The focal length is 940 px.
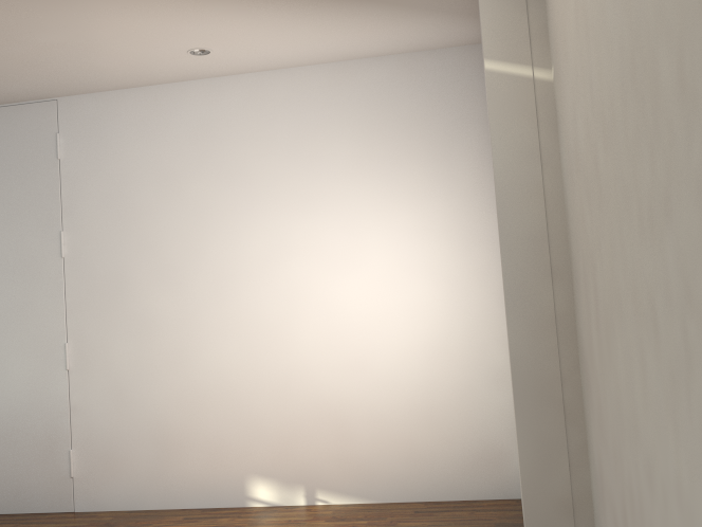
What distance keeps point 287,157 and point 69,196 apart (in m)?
1.21

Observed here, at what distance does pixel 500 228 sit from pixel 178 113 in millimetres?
2455

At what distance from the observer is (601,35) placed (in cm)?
170

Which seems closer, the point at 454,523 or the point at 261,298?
the point at 454,523

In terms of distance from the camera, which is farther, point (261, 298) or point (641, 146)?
point (261, 298)

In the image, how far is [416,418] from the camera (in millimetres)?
4570

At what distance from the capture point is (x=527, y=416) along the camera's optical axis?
114 inches

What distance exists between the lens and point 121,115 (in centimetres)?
492

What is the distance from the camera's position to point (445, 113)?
4646mm

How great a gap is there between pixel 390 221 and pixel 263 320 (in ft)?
2.65

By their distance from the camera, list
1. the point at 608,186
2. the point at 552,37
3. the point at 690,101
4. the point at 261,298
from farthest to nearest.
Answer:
the point at 261,298, the point at 552,37, the point at 608,186, the point at 690,101

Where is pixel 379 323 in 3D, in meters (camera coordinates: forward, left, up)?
(4.63, -0.14, -0.29)

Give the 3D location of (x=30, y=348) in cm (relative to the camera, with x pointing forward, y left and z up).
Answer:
(491, 171, -45)

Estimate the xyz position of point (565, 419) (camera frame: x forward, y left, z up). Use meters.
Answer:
(2.88, -0.65, -0.47)

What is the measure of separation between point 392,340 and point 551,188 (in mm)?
1834

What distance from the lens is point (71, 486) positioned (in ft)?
15.8

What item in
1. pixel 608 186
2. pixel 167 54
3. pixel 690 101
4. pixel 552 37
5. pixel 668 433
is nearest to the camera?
pixel 690 101

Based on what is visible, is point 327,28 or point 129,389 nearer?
point 327,28

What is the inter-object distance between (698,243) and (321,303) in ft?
12.1

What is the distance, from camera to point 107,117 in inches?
194

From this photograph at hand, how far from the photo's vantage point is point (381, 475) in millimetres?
4579

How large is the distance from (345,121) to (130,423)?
6.24ft

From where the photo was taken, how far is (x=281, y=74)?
4.79 metres
